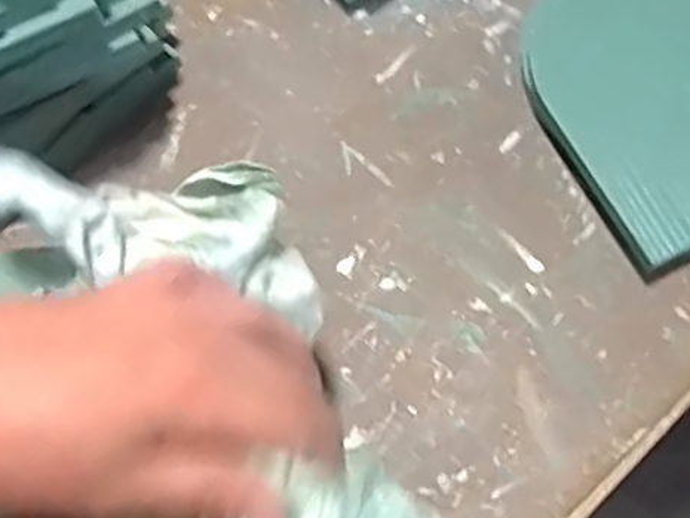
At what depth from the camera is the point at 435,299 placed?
0.438 m

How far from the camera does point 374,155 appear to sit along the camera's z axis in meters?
0.469

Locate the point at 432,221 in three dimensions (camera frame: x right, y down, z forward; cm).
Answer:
(4.8, -2.0, 45.4)

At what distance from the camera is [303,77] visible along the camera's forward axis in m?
0.490

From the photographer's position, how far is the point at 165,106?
49.0cm

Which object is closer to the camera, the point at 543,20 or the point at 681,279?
the point at 681,279

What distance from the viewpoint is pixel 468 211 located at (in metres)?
0.453

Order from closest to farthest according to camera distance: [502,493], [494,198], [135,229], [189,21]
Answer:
[135,229] < [502,493] < [494,198] < [189,21]

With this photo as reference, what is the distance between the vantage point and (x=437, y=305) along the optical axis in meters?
0.437

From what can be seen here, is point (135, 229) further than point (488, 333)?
No

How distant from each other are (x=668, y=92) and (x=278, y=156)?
8.79 inches

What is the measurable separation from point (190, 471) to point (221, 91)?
0.961ft

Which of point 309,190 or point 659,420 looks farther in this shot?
point 309,190

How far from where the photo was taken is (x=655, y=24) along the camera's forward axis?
0.462m

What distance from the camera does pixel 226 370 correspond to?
0.852 feet

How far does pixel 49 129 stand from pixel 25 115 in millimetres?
26

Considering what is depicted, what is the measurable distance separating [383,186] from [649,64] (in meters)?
0.167

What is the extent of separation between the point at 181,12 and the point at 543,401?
316 millimetres

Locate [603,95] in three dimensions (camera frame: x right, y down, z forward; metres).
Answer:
(0.148, -0.094, 0.463)

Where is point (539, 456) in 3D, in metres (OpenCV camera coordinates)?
(0.097, 0.099, 0.403)

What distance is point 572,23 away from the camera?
47.5 cm

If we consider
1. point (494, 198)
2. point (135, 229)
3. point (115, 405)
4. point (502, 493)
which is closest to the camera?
point (115, 405)

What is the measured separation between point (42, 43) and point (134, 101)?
0.356 ft
